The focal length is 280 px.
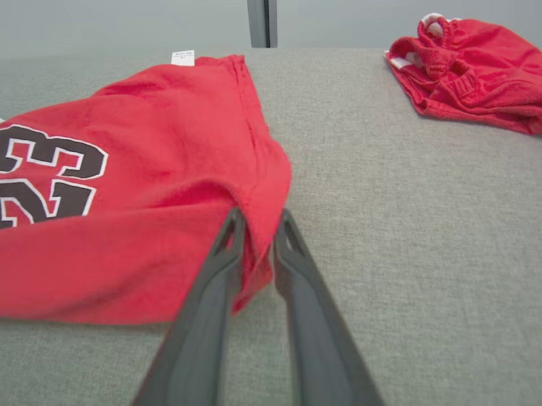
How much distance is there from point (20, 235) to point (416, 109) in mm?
309

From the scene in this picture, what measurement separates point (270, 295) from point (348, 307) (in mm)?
42

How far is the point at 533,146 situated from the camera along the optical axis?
0.221m

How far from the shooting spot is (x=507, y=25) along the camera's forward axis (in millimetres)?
522

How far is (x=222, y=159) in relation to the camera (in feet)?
0.614

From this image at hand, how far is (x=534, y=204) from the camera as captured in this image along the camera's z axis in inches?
7.30

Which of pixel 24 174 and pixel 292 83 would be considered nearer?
pixel 24 174

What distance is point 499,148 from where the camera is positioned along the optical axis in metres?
0.220

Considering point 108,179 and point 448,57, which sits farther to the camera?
point 448,57

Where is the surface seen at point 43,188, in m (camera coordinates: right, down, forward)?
(-0.152, -0.010, 0.175)

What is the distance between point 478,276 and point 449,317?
0.107 ft

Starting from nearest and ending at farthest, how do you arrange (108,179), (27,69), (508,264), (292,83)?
(508,264) → (108,179) → (292,83) → (27,69)

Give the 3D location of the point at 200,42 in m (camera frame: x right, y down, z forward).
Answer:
(-0.169, -0.382, 0.637)

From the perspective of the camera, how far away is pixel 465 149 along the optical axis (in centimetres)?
21.9

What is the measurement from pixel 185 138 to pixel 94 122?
0.087 m

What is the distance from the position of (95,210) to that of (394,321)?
18.9 centimetres

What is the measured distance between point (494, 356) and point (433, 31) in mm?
305

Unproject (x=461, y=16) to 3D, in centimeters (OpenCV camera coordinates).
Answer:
(37.1, -36.3, 52.6)

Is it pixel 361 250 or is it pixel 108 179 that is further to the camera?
pixel 108 179

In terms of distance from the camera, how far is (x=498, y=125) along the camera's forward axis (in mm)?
233

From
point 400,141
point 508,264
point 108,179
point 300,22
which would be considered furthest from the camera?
point 300,22

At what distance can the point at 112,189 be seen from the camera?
0.605 ft

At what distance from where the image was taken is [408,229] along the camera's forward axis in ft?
0.581
